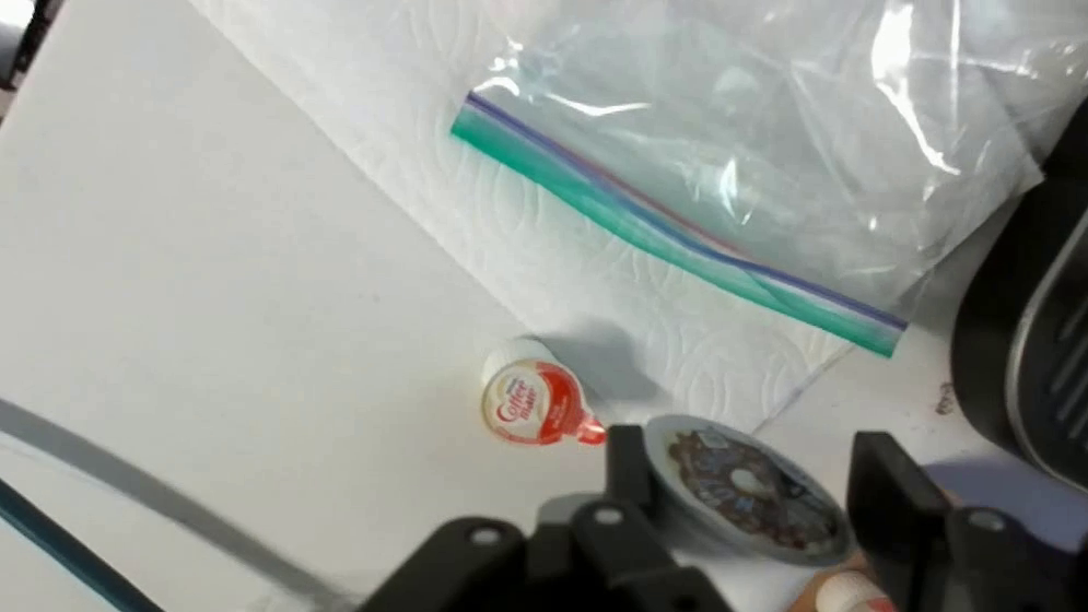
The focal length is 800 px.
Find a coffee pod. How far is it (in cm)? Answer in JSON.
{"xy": [753, 493], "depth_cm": 16.7}
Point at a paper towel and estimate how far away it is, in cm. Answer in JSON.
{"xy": [355, 78], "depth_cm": 24.8}
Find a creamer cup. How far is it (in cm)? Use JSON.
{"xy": [528, 400], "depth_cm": 27.1}
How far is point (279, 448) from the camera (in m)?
0.285
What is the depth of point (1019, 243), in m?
0.309
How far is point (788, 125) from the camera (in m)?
0.284
